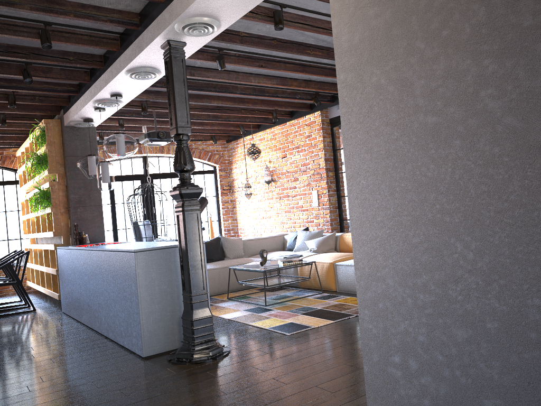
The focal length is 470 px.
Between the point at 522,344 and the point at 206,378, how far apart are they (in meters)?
2.10

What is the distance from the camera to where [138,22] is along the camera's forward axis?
377 cm

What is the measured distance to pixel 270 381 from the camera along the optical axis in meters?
2.87

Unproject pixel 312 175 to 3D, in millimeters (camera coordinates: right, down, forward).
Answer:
(687, -504, 7668)

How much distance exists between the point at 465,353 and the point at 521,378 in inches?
7.3

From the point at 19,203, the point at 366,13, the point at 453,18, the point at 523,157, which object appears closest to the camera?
the point at 523,157

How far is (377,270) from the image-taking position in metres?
1.88

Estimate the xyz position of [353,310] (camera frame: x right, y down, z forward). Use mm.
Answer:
(815, 1019, 4591)

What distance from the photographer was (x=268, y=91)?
6398 millimetres

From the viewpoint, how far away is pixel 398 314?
1.81 m

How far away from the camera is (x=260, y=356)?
11.2 ft

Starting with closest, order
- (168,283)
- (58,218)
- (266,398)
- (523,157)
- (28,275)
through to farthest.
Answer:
(523,157) < (266,398) < (168,283) < (58,218) < (28,275)

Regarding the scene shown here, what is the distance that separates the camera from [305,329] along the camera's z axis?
13.2 feet

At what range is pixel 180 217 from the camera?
3559mm

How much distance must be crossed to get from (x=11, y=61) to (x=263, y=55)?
2.49 metres

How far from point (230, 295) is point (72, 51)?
340cm

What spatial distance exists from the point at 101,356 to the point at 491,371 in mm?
3156

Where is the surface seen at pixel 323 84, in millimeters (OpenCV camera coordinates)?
(706, -1633, 6288)

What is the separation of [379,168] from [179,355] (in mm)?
2312

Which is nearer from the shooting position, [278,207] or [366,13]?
[366,13]

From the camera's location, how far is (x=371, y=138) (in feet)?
6.11

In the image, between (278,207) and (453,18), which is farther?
(278,207)

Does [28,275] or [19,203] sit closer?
[28,275]
